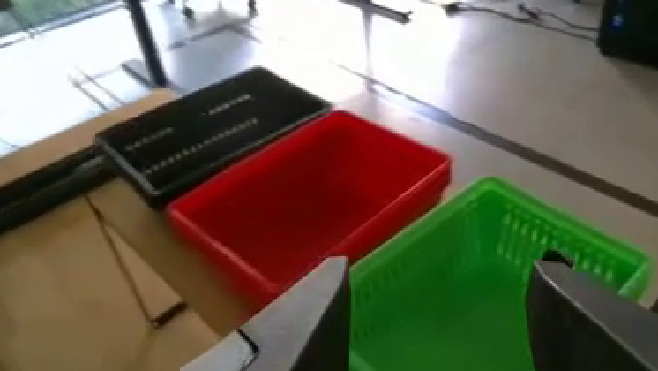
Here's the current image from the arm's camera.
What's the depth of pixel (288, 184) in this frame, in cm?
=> The depth is 43 centimeters.
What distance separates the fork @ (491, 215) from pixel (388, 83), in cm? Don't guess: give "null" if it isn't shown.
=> null
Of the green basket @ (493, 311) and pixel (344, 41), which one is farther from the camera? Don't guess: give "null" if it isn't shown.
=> I'd go with pixel (344, 41).
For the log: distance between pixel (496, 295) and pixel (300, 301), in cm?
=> About 31 centimeters apart.
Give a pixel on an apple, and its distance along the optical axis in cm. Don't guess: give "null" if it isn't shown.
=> null
